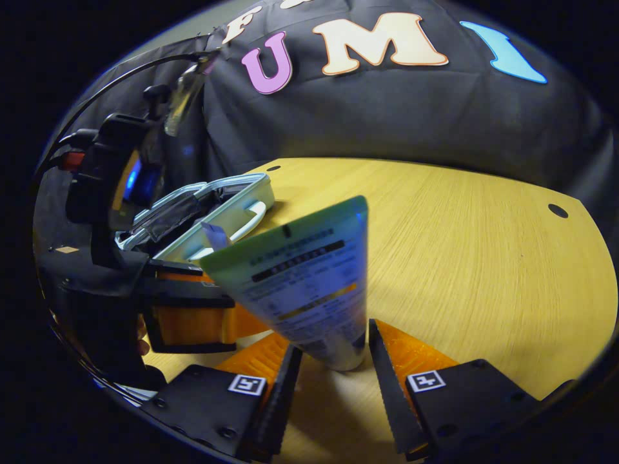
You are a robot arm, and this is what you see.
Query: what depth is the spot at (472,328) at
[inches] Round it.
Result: roughly 5 in
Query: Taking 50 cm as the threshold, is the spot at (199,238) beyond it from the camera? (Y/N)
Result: N
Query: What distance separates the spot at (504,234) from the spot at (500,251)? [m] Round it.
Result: roughly 0.05 m
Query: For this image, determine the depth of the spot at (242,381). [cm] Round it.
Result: roughly 7 cm
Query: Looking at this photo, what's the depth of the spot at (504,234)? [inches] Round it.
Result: roughly 8 in
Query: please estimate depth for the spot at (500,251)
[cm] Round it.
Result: roughly 19 cm
